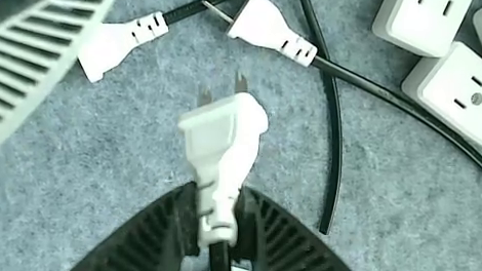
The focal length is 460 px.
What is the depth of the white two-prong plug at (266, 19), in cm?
19.4
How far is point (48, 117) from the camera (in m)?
0.202
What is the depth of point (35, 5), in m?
0.096
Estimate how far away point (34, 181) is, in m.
0.207
